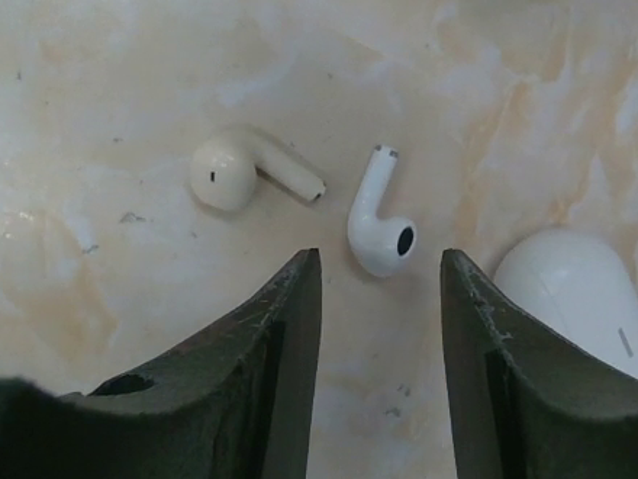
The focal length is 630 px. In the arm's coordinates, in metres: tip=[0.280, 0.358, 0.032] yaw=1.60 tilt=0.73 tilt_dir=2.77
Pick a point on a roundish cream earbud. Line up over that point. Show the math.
Roundish cream earbud: at (237, 151)
Spot straight below the gripper: (377, 267)
Gap right in the picture ≈ -0.030 m
Gap up in the picture ≈ 0.028 m
Picture right, in the arm's axes = (cos(yaw), sin(yaw)) = (cos(1.60), sin(1.60)) = (-0.029, 1.000)
Picture up, in the arm's axes = (-sin(yaw), cos(yaw)) = (-1.000, -0.029)
Move = gap right × picture right + gap up × picture up = -0.030 × (-0.029, 1.000) + 0.028 × (-1.000, -0.029) = (-0.027, -0.031) m
New position = tip + move = (0.280, 0.358) + (-0.027, -0.031) = (0.253, 0.327) m
Length of the move = √((-0.027)² + (-0.031)²) = 0.041 m
Lined up already (within 0.02 m)? 0.041 ≥ 0.02, so no
